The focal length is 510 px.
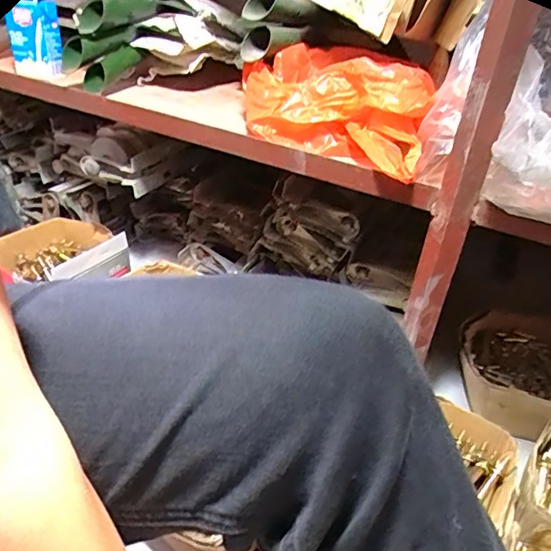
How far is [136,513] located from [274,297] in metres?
0.113

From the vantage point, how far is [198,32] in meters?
0.678

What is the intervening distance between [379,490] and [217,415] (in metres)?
0.074

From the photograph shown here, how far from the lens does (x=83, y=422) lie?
216mm

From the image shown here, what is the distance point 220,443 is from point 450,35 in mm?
438

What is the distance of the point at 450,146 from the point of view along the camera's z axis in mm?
461

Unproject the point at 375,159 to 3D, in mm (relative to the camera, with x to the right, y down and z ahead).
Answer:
(104, -121, 527)

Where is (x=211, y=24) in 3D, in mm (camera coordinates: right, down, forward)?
(-86, -340, 687)

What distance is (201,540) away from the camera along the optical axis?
45.4 cm

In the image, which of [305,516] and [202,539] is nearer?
[305,516]

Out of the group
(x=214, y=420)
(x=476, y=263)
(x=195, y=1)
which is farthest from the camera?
(x=476, y=263)

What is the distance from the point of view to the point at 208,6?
0.679 m

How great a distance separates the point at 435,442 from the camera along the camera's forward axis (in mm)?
225

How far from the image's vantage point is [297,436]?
20.1 centimetres

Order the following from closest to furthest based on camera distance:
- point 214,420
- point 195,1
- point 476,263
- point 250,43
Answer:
point 214,420 < point 250,43 < point 195,1 < point 476,263

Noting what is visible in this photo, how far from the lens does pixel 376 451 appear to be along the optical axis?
0.205 metres

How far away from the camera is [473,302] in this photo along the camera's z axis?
3.154ft

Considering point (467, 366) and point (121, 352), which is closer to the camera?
point (121, 352)

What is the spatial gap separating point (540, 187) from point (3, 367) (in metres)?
0.412

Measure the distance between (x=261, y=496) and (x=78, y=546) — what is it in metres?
0.072

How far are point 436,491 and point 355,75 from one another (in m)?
0.429

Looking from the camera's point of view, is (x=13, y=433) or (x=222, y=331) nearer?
(x=13, y=433)

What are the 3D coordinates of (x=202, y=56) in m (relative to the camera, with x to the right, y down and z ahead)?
(-0.100, -0.301, 0.695)
